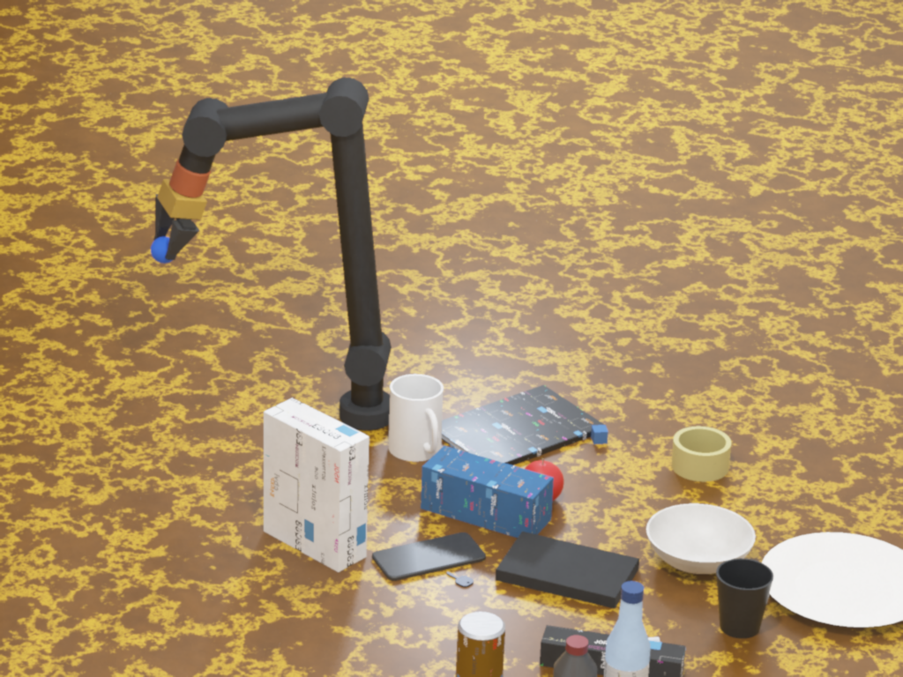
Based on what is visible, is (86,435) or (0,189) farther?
(0,189)

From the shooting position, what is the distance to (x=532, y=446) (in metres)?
4.460

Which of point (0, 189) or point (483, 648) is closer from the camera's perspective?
point (483, 648)

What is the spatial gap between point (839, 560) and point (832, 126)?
1.652 metres

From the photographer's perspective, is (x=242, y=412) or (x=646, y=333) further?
(x=646, y=333)

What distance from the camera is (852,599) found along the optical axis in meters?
4.111

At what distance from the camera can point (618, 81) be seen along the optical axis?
229.28 inches

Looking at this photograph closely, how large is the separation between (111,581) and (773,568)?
0.989 meters

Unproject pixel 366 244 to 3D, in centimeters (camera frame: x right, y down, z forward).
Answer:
(-13.4, -14.8, 437.2)

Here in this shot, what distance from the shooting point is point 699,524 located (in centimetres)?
424.8

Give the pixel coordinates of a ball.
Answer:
(160, 249)

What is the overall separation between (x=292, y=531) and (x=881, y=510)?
3.049 feet

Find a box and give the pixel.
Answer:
[486,492]

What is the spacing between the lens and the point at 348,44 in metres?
5.952

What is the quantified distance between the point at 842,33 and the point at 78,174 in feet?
5.880

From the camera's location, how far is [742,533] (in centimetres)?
421.0

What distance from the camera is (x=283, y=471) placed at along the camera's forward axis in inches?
163.19

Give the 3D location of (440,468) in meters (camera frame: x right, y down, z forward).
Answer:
(-0.017, 0.200, 4.261)

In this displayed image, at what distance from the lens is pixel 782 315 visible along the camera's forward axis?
4916mm
